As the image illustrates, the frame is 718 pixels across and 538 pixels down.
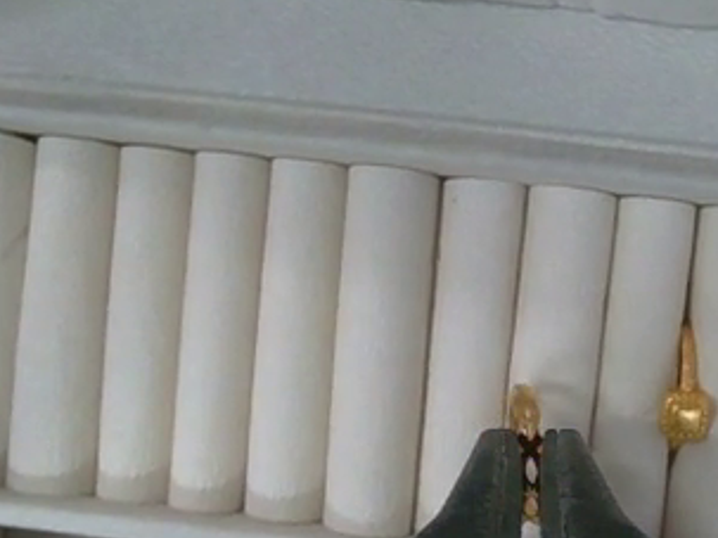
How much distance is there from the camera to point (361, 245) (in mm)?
168

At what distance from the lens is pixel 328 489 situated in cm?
16.8

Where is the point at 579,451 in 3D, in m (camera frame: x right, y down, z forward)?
(0.028, 0.023, 0.127)

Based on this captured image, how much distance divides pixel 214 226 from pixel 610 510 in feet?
0.30

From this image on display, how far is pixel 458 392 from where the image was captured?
0.16 m

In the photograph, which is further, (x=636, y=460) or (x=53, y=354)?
(x=53, y=354)

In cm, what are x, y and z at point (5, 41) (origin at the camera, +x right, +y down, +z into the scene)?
(-5.2, -3.4, 16.9)

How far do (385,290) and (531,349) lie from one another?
2.5 cm

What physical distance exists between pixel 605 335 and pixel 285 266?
5.3cm

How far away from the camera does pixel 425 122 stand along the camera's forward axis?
154mm

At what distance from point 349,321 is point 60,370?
0.05 meters

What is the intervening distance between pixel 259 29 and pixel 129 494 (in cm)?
7.7

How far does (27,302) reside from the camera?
0.18m

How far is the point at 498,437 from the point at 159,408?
63mm

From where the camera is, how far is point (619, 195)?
0.16 meters

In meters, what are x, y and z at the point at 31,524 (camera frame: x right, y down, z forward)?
(-0.050, 0.040, 0.170)

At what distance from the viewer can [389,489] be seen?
6.48 inches

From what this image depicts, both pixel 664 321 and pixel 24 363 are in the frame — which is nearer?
pixel 664 321

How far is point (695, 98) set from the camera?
144mm

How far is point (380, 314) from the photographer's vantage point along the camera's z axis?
0.17 m

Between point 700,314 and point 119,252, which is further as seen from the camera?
point 119,252
